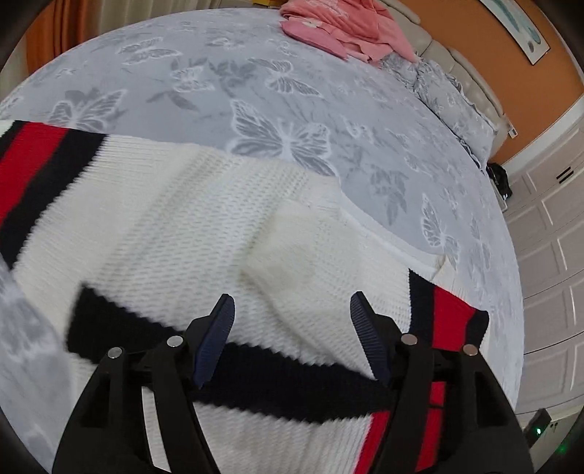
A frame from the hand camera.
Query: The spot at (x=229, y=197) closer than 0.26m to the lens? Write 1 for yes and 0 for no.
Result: 1
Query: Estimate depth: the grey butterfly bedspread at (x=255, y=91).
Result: Approximately 0.262m.
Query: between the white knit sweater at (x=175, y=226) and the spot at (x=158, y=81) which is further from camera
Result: The spot at (x=158, y=81).
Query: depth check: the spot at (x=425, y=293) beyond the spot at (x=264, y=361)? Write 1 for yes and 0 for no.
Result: 1
